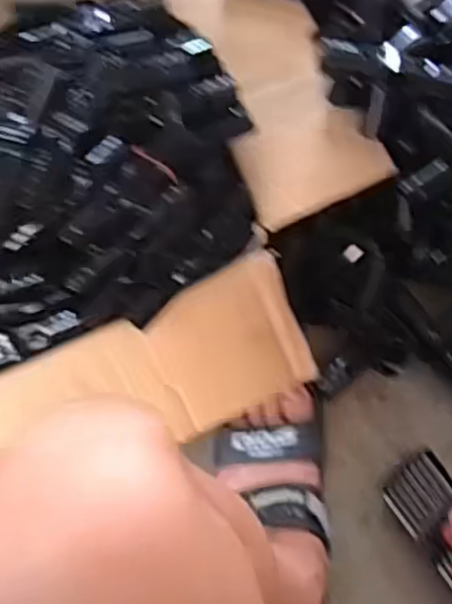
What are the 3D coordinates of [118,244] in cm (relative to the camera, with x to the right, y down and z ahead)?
(-8.8, -5.0, 58.1)

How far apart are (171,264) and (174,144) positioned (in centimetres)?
10.3

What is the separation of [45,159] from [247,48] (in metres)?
0.21

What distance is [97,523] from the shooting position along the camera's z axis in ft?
1.09

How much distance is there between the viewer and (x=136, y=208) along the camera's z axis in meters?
0.57

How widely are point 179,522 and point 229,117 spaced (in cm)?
34.9

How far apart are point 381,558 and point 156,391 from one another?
29.1 cm

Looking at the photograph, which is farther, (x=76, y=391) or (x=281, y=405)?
(x=281, y=405)

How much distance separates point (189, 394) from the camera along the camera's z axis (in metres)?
0.67

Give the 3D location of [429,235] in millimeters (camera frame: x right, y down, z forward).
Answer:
(204, -67, 677)

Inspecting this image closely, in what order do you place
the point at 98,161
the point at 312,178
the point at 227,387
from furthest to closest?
the point at 227,387
the point at 312,178
the point at 98,161

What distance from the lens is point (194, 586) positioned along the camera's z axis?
1.128 feet

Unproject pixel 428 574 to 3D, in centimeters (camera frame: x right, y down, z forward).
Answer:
(20.2, 26.3, 72.7)

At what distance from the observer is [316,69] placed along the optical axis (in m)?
0.61

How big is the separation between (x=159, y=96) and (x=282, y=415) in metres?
0.34

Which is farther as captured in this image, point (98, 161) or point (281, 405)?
point (281, 405)

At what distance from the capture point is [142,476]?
340 mm

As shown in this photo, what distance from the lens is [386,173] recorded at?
0.61m

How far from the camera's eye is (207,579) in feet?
1.15

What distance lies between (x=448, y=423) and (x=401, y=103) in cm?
32.7

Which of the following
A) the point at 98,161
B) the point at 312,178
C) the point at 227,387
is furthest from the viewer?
the point at 227,387

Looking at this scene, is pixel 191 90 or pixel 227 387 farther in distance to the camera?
pixel 227 387

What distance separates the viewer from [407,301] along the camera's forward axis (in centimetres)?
69.7
